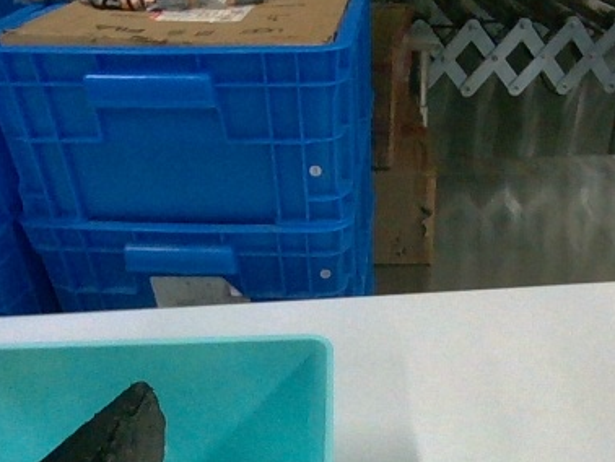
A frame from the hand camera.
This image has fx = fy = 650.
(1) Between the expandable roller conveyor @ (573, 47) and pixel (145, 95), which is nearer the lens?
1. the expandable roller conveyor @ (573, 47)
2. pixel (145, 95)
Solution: 2.
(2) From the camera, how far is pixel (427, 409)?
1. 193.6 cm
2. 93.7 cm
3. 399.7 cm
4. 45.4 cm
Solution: 4.
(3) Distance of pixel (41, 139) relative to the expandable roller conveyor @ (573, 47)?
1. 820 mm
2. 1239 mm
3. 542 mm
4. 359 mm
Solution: 2.
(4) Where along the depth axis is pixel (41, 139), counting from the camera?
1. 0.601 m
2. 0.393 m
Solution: 1.
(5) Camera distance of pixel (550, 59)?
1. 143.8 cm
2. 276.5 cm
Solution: 1.
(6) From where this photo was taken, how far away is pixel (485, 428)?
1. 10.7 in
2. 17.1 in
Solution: 2.
